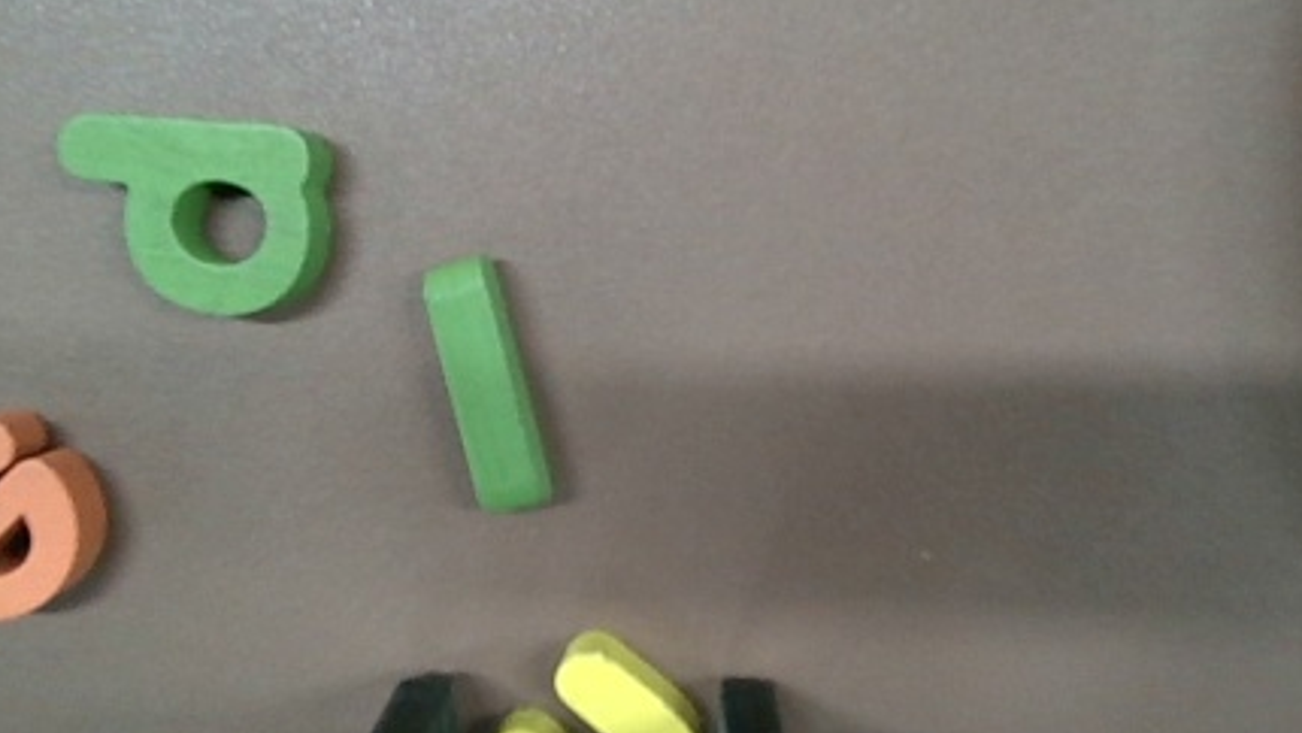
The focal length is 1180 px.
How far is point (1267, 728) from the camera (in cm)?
15.0
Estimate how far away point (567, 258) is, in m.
0.15
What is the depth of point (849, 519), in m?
0.15
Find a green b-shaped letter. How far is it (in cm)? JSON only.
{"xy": [168, 159], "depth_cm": 14.5}
